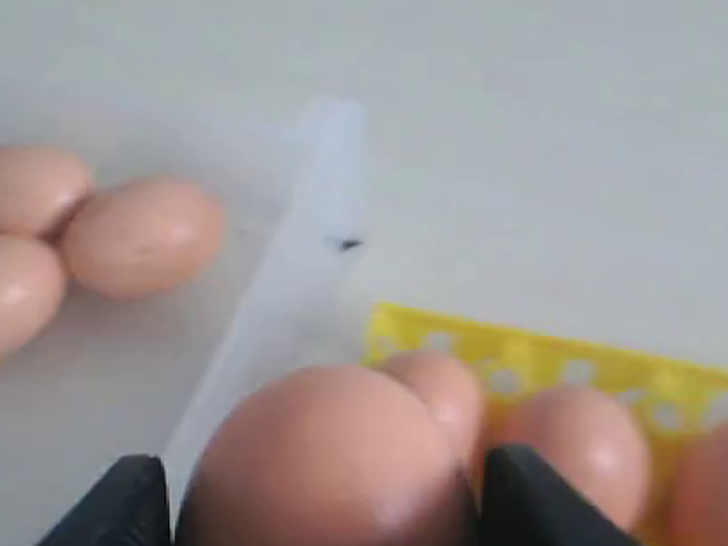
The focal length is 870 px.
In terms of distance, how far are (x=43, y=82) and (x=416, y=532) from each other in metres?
0.354

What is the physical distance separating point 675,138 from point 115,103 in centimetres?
24.6

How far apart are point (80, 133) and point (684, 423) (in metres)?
0.273

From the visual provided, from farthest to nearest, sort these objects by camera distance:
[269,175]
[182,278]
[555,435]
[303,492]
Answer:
[269,175], [182,278], [555,435], [303,492]

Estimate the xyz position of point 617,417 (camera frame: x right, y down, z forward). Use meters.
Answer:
(0.065, 0.037, 0.229)

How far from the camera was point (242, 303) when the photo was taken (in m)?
0.336

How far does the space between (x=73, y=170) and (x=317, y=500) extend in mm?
240

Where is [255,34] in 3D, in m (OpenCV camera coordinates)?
(-0.052, -0.115, 0.416)

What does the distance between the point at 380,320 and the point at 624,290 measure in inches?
4.03

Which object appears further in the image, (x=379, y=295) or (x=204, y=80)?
(x=204, y=80)

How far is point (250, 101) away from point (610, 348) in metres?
0.200

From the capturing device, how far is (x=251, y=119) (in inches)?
15.27

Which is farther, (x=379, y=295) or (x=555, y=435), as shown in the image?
(x=379, y=295)

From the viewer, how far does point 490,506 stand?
112mm

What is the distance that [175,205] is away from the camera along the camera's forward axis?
0.299 metres

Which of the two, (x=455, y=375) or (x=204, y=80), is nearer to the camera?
(x=455, y=375)

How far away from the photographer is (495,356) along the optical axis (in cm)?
28.5

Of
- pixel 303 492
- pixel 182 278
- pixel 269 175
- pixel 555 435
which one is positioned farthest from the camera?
pixel 269 175

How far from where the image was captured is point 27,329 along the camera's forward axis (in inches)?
11.49

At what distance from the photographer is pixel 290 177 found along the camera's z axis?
14.57 inches

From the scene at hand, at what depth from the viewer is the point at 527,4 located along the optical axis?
0.425m

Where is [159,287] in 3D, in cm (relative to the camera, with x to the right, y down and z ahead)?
(-7.3, 0.5, 30.7)

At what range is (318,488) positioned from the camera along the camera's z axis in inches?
4.16
